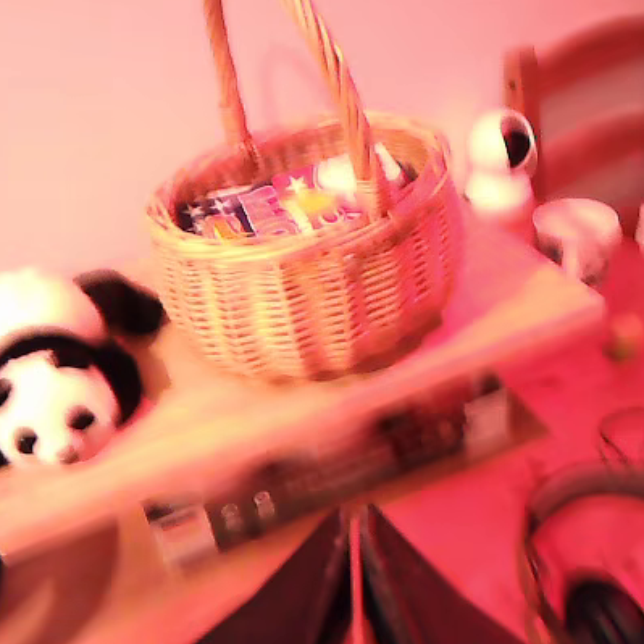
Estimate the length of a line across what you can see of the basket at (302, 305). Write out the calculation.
Physical size ≈ 19.4 cm
Edges: (197, 158), (463, 221)
Size in pixels = √((463 − 197)² + (221 − 158)²) = 273 px
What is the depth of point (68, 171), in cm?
69.6
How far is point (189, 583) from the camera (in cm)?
55.6
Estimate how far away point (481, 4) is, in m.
0.875
